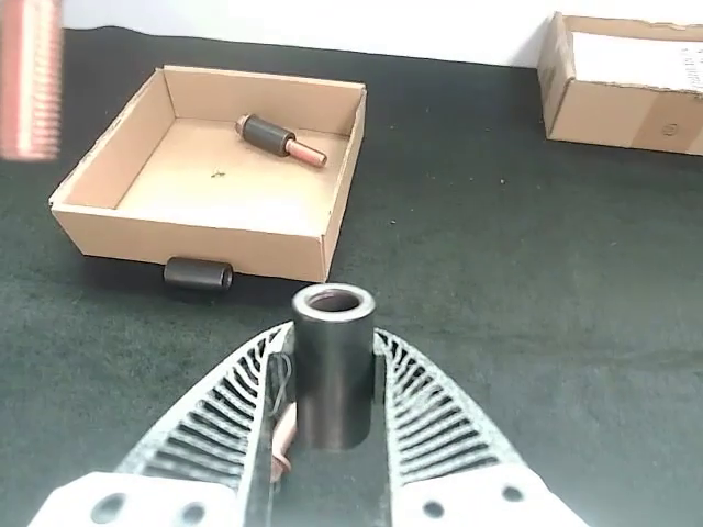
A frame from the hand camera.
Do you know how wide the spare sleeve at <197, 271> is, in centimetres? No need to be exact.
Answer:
2 centimetres
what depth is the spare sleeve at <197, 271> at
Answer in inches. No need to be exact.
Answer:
11 inches
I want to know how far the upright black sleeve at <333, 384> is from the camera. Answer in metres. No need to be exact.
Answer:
0.11 metres
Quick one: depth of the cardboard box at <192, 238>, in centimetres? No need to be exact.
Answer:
28 centimetres
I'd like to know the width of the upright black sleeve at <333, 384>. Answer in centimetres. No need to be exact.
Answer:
2 centimetres
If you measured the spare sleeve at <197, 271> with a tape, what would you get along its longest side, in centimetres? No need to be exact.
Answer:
4 centimetres
